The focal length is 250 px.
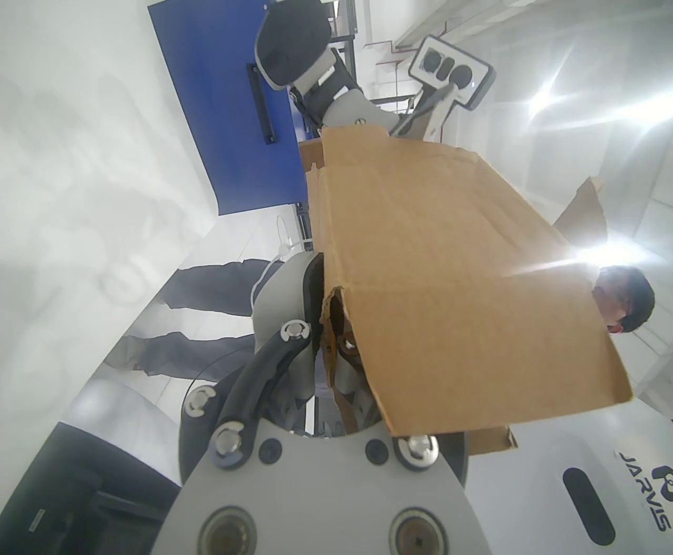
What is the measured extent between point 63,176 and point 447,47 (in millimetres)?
357

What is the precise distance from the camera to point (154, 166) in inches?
13.37

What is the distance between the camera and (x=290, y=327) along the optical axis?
8.7 centimetres

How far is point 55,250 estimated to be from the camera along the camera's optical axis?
0.202 m

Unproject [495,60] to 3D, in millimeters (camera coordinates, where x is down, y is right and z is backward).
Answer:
(-4448, 3461, -4781)

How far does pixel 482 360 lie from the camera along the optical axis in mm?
64

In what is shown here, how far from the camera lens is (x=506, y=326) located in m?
0.068

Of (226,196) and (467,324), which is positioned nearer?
(467,324)

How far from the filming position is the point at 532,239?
0.278ft

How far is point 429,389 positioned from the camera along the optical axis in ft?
0.203

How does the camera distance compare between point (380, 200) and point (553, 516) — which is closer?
point (380, 200)

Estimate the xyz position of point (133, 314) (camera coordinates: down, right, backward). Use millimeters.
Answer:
(43, -220, -278)

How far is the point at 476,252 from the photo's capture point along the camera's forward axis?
0.082 metres

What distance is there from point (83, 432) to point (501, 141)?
7.126 m

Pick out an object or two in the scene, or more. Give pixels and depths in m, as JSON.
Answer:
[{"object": "carton", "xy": [446, 294], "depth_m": 0.072}]

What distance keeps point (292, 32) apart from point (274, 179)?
0.408m

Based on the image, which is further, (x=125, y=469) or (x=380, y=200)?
(x=125, y=469)

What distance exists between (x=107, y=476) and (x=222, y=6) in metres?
0.944
